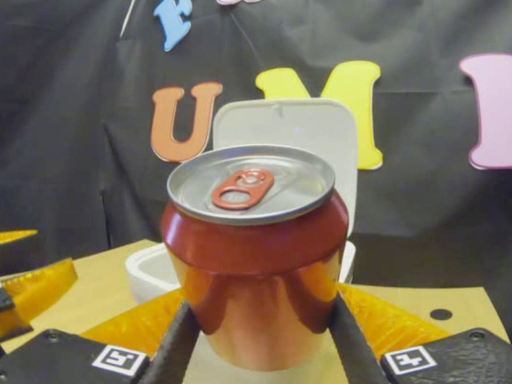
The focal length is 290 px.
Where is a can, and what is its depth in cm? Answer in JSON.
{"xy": [253, 226], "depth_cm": 7.7}
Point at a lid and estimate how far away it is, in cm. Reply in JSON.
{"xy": [246, 185], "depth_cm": 9.0}
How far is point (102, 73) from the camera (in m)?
1.088
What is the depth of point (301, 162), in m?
0.105
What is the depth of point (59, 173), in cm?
95.5
